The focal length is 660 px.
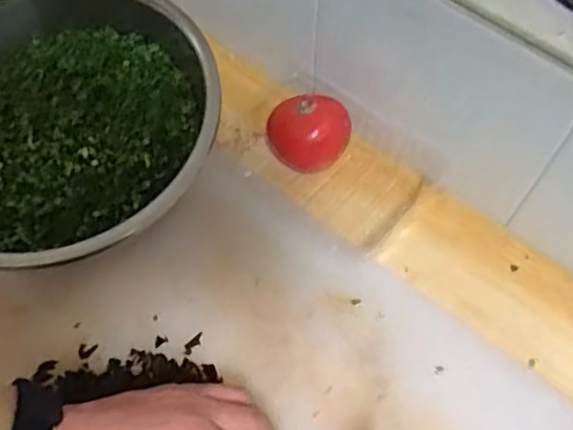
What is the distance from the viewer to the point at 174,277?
0.513 meters

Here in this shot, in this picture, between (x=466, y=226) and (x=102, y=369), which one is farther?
(x=466, y=226)

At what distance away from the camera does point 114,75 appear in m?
0.525

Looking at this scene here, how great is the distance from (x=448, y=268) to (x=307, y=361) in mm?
136

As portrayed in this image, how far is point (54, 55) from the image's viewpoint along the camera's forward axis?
542 millimetres

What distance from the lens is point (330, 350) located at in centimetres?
49.0

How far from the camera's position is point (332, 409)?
470mm

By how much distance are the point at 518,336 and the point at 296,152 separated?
21.9cm

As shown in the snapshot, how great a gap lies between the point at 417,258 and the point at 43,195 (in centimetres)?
29.0

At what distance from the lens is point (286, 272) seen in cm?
51.6

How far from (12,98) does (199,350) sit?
24.0 centimetres

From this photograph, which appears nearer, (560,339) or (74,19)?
(560,339)

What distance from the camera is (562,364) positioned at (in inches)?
19.37

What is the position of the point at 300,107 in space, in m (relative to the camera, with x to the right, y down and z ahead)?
(0.011, -0.085, 0.526)

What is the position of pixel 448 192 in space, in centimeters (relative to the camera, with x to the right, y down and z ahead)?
(13.4, -1.8, 55.0)

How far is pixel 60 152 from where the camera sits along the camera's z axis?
0.491 meters

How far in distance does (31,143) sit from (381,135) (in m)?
0.280

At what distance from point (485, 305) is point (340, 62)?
22.2 centimetres

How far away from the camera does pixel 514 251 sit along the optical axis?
53.0 centimetres

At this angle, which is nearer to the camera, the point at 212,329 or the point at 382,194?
the point at 212,329

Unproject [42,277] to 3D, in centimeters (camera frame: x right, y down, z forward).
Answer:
(-19.3, 4.9, 52.4)
